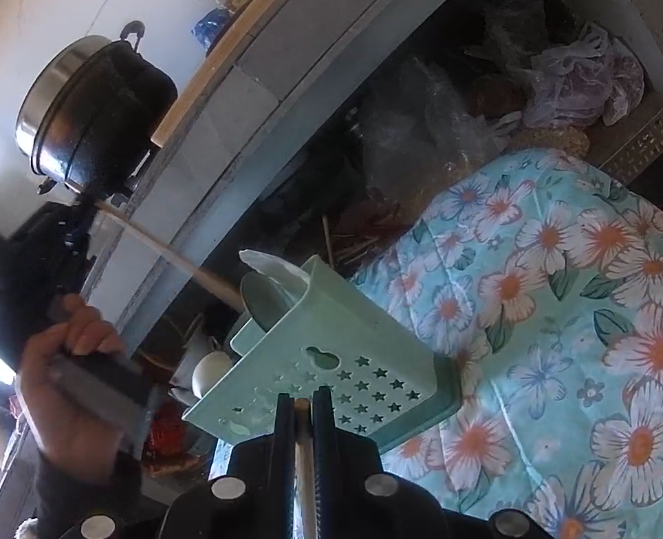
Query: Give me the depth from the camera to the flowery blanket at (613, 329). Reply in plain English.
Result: Estimated at 22.2 cm.
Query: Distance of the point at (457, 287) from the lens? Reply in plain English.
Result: Roughly 36.0 cm from the viewpoint.
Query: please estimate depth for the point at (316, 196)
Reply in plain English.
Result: The point at (316, 196) sits about 86.2 cm away.
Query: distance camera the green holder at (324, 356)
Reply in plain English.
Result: Its depth is about 27.1 cm.
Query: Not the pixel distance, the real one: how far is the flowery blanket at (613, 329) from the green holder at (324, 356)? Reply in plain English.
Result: Around 19.1 cm, point to point.
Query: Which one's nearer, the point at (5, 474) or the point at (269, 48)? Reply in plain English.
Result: The point at (269, 48) is closer.
